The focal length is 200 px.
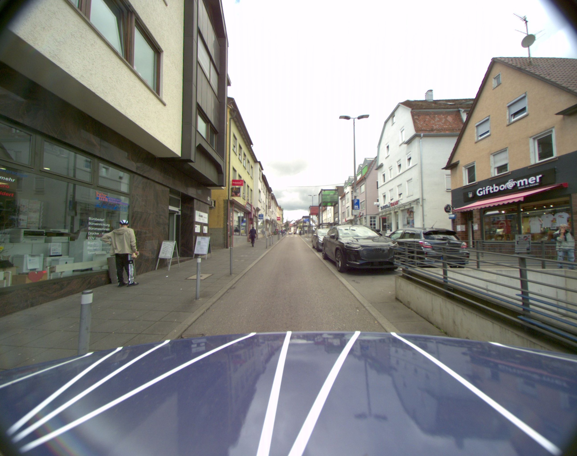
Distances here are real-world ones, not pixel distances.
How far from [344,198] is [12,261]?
48930 millimetres

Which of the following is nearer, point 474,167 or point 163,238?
point 163,238

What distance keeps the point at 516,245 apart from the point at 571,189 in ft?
10.1

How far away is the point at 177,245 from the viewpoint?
9497 millimetres

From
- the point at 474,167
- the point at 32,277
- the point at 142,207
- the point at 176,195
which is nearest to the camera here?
the point at 32,277

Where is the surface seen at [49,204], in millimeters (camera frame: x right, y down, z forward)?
(-8810, -936, 7425)

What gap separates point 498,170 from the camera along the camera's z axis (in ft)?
40.7

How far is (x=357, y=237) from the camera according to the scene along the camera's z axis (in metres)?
8.83

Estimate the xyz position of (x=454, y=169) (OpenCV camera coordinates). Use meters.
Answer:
(12.53, -4.65, 15.42)

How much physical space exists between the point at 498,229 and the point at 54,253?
20.4m

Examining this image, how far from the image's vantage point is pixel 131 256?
16.8ft

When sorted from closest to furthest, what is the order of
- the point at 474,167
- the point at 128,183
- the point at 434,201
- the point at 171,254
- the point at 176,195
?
1. the point at 128,183
2. the point at 171,254
3. the point at 176,195
4. the point at 474,167
5. the point at 434,201

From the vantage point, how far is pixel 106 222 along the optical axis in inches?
289

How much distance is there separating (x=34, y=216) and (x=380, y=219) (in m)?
35.8

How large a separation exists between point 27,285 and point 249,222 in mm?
18092

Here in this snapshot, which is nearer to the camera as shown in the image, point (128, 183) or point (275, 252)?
point (128, 183)

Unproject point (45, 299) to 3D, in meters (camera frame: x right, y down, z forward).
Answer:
(-4.67, 1.33, 3.88)

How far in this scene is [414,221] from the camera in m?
20.8

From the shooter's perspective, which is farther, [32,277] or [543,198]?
[543,198]

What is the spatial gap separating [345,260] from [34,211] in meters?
8.51

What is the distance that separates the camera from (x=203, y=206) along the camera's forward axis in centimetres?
1087

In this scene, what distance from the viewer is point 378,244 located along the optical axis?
19.8ft

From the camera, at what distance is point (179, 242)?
9616 millimetres
